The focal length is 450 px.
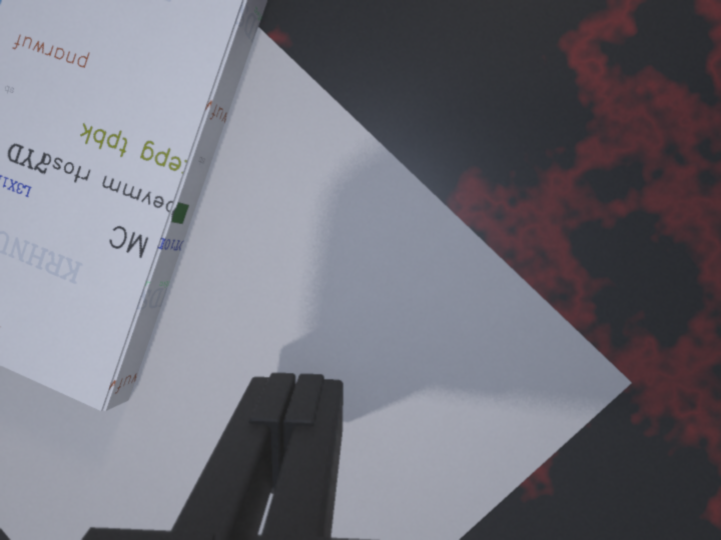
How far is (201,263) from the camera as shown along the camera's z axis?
16.0 centimetres

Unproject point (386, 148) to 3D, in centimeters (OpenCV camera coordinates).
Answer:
(0.9, -4.1, 15.1)

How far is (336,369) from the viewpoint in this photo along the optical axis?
0.505ft

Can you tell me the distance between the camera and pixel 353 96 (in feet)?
0.501

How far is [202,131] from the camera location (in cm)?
14.7

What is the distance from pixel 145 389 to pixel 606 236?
16.7 centimetres

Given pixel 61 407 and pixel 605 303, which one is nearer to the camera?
pixel 605 303

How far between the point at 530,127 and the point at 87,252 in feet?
0.503

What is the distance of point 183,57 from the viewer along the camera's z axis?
0.146m

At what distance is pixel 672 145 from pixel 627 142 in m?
0.013

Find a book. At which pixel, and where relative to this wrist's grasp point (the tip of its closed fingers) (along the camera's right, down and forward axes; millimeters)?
(104, 173), offset (-66, -77, 4)

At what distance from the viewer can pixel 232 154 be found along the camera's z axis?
0.158 meters

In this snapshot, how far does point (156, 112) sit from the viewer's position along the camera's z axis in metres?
0.148

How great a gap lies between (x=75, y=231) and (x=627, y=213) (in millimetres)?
182

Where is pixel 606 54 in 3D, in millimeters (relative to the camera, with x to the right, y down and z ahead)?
(78, -68, 142)

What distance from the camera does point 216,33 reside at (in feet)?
0.475

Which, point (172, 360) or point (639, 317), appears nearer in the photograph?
point (639, 317)
